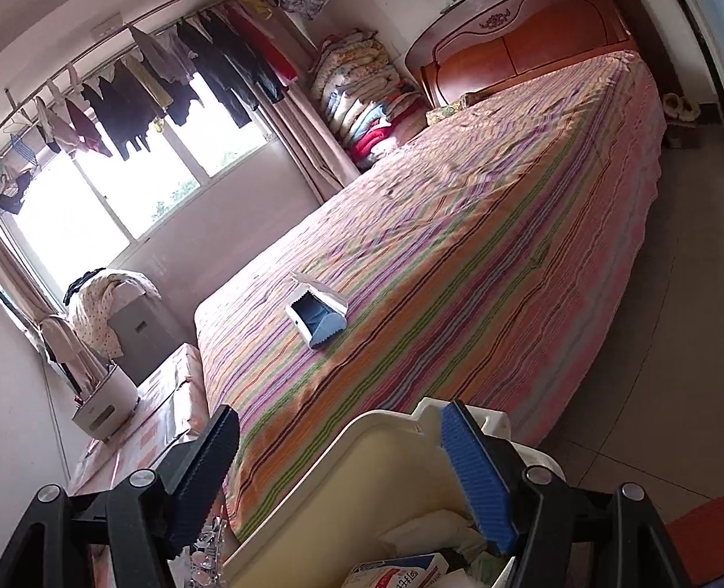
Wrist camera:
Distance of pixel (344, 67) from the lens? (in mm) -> approximately 2209 millimetres
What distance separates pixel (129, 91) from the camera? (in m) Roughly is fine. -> approximately 1.69 metres
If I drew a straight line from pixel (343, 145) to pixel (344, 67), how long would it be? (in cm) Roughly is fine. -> approximately 70 centimetres
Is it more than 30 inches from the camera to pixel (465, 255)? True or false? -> false
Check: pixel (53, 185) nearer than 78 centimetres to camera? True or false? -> false
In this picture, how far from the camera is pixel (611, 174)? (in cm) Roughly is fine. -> approximately 60 centimetres
